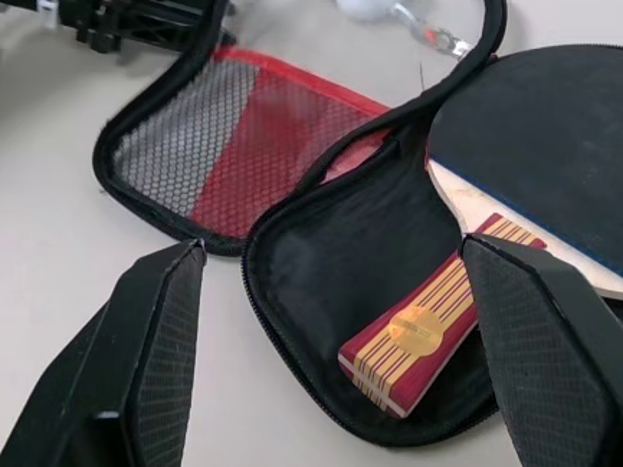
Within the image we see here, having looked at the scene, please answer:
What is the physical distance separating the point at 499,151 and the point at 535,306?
0.707 feet

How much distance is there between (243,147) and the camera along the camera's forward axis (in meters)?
0.306

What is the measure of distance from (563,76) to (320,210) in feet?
0.517

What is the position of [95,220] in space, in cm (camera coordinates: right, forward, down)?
(-11.4, 29.5, -0.7)

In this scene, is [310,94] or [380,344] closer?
[380,344]

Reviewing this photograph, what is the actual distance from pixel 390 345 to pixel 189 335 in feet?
0.436

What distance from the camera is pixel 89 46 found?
382 mm

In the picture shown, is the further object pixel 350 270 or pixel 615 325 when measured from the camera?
pixel 350 270

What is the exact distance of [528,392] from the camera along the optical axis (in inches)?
3.25

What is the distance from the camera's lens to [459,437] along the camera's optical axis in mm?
222

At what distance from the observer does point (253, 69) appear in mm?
332

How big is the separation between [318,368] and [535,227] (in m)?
0.113

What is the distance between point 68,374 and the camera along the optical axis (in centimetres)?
6.6

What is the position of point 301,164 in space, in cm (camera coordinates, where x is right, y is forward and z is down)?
(-0.5, 28.9, -3.5)

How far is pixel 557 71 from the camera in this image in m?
0.313

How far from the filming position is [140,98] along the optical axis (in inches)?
12.44

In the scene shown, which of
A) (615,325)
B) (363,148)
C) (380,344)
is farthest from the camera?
(363,148)

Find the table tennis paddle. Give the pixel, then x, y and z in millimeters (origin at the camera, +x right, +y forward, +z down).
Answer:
(606, 161), at (141, 279, -35)
